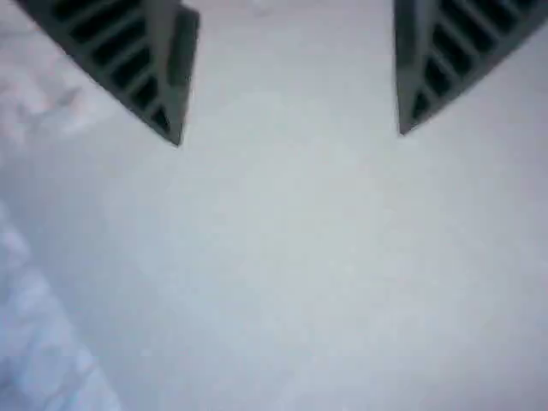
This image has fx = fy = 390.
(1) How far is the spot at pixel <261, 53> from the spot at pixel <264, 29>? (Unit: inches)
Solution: 0.4 inches
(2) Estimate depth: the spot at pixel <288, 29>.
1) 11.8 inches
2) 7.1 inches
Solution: 2
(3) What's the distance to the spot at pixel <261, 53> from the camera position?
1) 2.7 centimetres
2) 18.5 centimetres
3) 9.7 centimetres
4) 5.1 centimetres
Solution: 2
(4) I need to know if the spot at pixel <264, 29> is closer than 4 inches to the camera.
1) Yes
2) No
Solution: 2
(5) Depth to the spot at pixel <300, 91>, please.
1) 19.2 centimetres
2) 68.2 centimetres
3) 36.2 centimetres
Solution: 1
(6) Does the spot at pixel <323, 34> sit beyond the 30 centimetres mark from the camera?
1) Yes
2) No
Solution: 2
